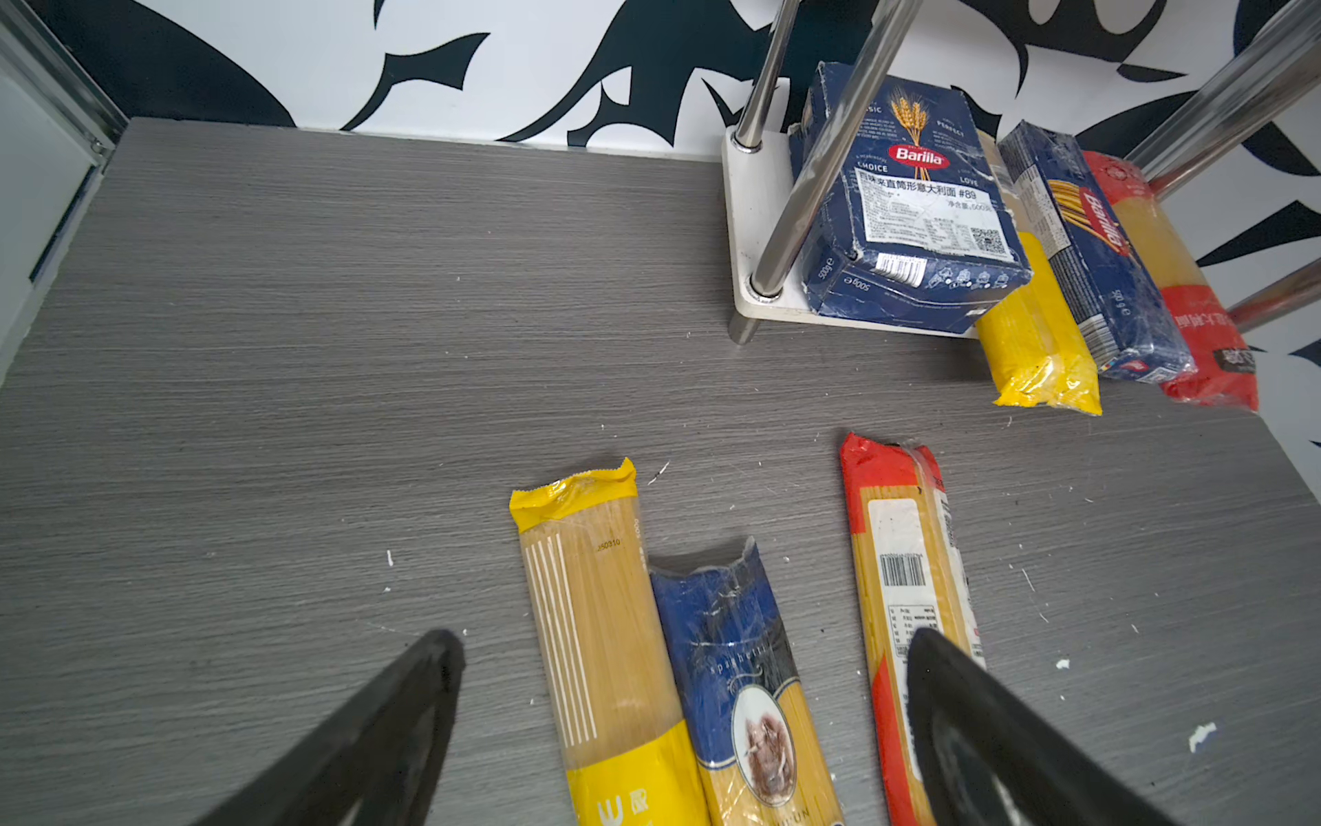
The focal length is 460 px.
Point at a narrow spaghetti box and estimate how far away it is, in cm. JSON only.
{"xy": [1135, 342], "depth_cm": 36.5}
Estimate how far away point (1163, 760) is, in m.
0.335
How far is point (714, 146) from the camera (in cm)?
54.3
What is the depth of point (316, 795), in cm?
6.3
